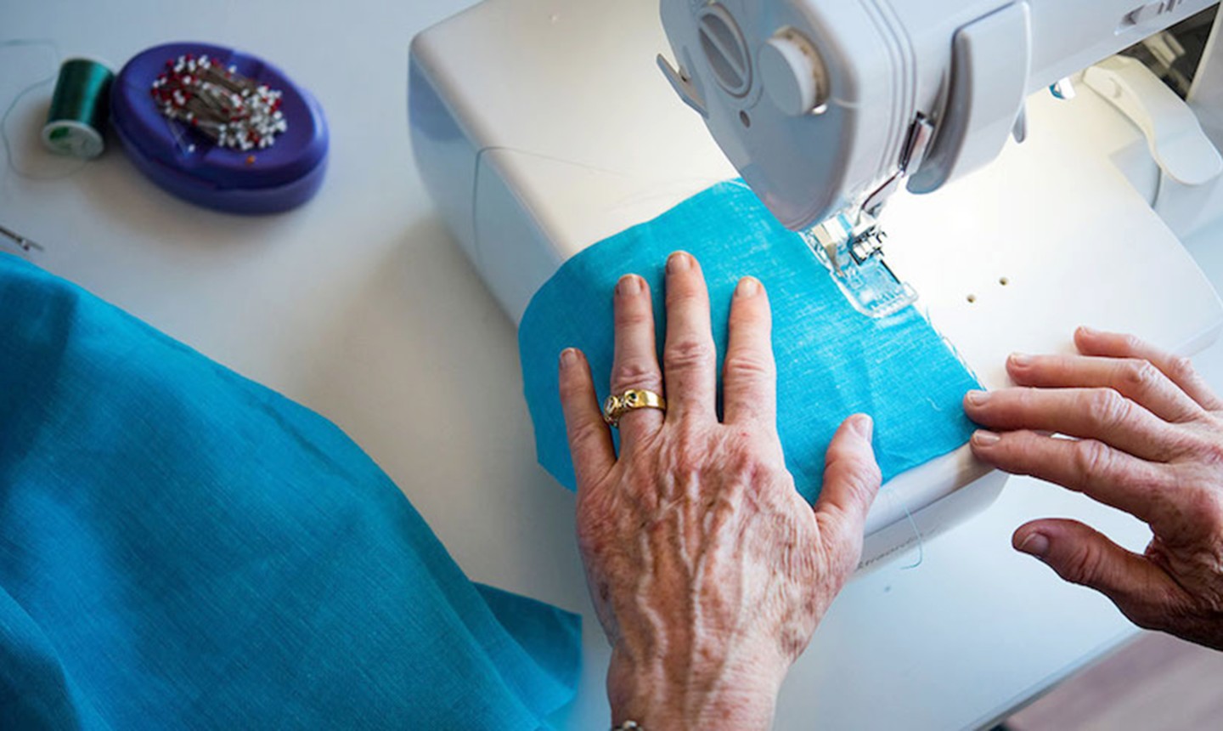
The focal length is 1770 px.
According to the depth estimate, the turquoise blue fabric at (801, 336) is 65 centimeters from the camera.
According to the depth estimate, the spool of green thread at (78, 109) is 81 centimeters from the camera.
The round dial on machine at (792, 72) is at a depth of 56 centimeters.
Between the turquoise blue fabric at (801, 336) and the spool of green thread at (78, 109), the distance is 37 centimeters.
